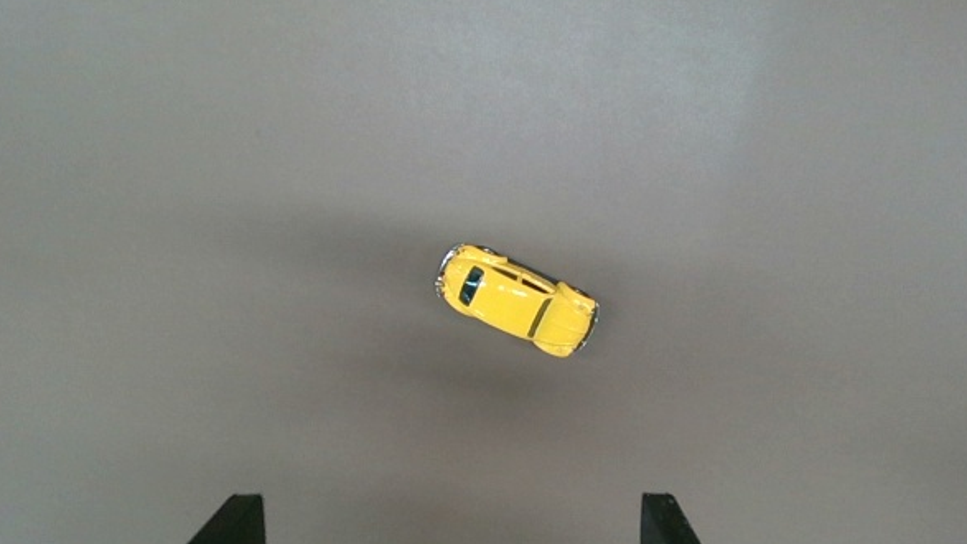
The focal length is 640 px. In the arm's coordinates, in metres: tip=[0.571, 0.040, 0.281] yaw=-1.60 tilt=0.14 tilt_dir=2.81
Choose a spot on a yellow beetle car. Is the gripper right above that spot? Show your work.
Yellow beetle car: at (495, 290)
Where the gripper would land: (494, 277)
Gap right in the picture ≈ 0.000 m
Gap up in the picture ≈ -0.008 m
Picture right, in the arm's axes = (cos(yaw), sin(yaw)) = (cos(-1.60), sin(-1.60)) = (-0.029, -1.000)
Picture up, in the arm's axes = (-sin(yaw), cos(yaw)) = (1.000, -0.029)
Move = gap right · picture right + gap up · picture up = 0.000 · (-0.029, -1.000) + (-0.008) · (1.000, -0.029) = (-0.008, 0.000) m
New position = tip + move = (0.571, 0.040) + (-0.008, 0.000) = (0.563, 0.040) m
Distance to move = √((-0.008)² + 0.000²) = 0.008 m
Lined up (within 0.02 m)? 0.008 < 0.02, so yes
